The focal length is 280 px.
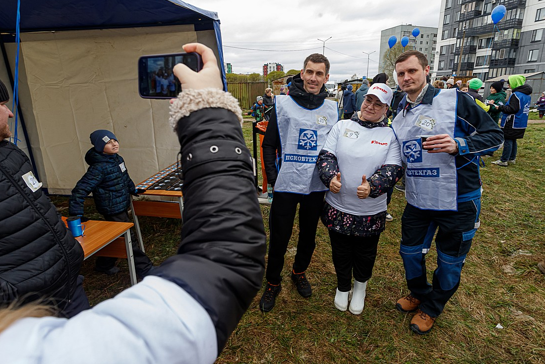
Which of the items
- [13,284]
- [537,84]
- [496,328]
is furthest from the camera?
[537,84]

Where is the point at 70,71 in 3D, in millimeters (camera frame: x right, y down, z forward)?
(-3169, -1723, 4316)

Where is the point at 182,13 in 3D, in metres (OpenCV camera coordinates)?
(-1.06, -1.96, 3.26)

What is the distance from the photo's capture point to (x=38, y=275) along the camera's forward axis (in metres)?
1.45

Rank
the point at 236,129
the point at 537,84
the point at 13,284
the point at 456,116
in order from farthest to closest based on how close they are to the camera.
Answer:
1. the point at 537,84
2. the point at 456,116
3. the point at 13,284
4. the point at 236,129

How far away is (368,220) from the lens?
2.42 m

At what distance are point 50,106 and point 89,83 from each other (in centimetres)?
84

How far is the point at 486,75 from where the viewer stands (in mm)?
36975

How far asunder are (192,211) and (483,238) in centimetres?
466

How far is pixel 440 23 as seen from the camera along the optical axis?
41988mm

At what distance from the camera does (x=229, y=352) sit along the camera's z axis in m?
2.37

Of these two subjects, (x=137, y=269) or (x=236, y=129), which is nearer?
(x=236, y=129)

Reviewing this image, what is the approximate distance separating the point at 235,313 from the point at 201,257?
0.46 ft

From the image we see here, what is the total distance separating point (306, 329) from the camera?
2.60m

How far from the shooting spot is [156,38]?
385 cm

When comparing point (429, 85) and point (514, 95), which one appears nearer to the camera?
point (429, 85)

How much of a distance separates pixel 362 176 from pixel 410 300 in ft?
4.68

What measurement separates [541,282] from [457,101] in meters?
2.46

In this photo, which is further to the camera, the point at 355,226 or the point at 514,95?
the point at 514,95

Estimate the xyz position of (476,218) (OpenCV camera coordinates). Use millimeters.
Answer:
(1607, 284, 2300)

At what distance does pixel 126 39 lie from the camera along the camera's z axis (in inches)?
158

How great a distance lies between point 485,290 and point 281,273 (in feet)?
7.05

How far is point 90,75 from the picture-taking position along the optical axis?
14.2 feet
